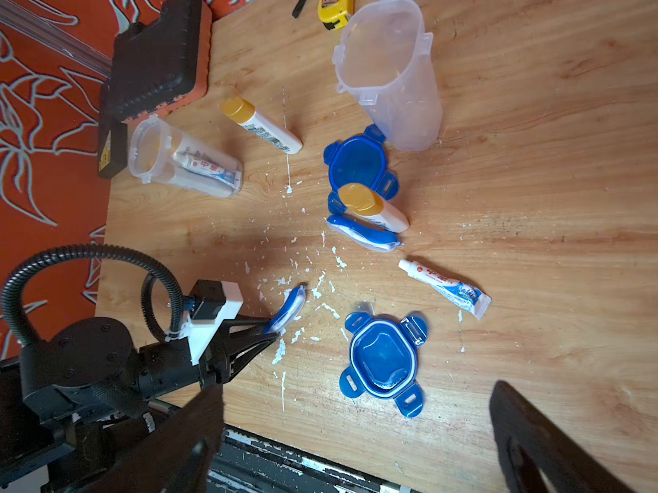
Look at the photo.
Can you see if the bottle near x=236, y=107 is left of the fingertips? Yes
After going 200 mm forward, am I still short of the blue lid near x=356, y=160? Yes
Find the gripper displacement, left-right and up-down in the camera view, that aligns it with the blue lid near x=356, y=160. Measure in millimeters. left by 5; up by 10
How far must the jaws travel forward to reach the level of the bottle near x=236, y=107 (millimeters)? Number only. 302
